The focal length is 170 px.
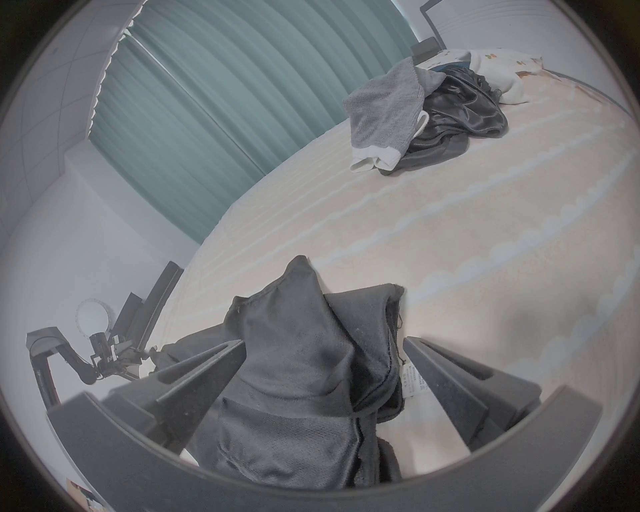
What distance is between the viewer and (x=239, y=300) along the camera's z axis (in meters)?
0.25

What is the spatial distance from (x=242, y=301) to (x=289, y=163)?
90.8cm

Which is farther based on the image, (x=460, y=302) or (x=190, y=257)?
(x=190, y=257)

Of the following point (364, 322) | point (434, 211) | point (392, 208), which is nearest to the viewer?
point (364, 322)

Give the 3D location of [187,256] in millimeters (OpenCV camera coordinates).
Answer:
(-1874, 4, 2098)

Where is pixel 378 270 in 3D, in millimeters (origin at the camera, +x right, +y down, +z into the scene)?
(54, 13, 153)

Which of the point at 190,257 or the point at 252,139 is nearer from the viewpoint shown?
the point at 252,139

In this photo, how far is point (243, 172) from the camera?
152.1 cm

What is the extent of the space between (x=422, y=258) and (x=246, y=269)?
313 mm

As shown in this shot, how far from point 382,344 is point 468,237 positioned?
109 mm

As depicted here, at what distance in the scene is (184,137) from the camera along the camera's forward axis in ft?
4.00

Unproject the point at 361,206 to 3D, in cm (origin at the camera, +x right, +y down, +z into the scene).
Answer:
(5.8, -6.8, 23.0)

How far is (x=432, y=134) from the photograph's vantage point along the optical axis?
0.632 feet

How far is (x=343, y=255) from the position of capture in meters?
0.19

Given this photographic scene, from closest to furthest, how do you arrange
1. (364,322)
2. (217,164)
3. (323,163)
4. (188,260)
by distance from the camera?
1. (364,322)
2. (323,163)
3. (217,164)
4. (188,260)

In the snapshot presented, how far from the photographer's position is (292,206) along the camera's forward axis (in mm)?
393

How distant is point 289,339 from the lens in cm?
15.7

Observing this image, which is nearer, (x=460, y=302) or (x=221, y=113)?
(x=460, y=302)

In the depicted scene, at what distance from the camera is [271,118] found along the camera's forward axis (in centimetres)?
116.9

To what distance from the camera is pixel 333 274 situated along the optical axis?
7.24 inches

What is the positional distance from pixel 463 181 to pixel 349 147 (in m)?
0.38

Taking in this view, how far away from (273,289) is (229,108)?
5.595ft

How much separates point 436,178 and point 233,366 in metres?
0.26
